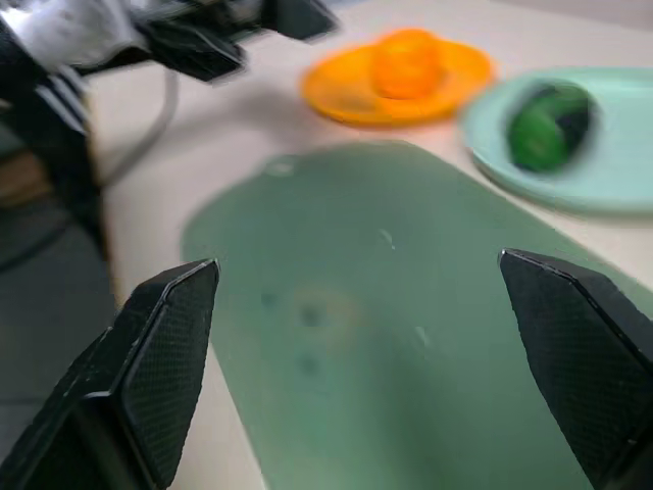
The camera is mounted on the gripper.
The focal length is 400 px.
From the camera's viewpoint, the farther of pixel <565, 99> and pixel <350, 142> is pixel <350, 142>.
From the camera's viewpoint, the farther of pixel <279, 338> and pixel <101, 117> is pixel <101, 117>.
From the camera's viewpoint, the farther of pixel <256, 439> and pixel <146, 333> is pixel <256, 439>.
Measured from the camera, pixel <489, 212> is 10.8 in away.
Pixel <101, 117> lies at a distance from pixel <489, 212> of about 18.4 in.
